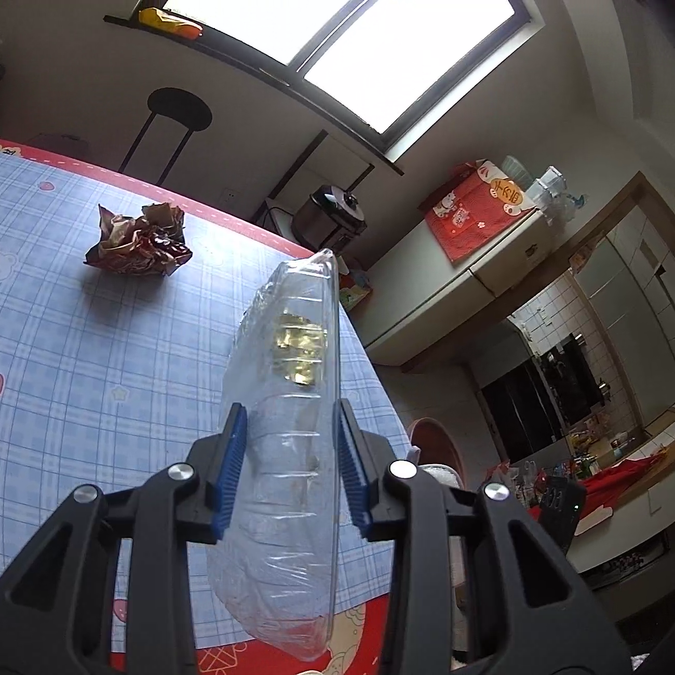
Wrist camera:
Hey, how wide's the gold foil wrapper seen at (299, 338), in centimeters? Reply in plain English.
Edge to edge, the gold foil wrapper seen at (299, 338) spans 2.0 centimeters.
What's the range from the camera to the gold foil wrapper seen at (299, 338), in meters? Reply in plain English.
From the viewpoint of this photo, the gold foil wrapper seen at (299, 338) is 0.124 meters away.
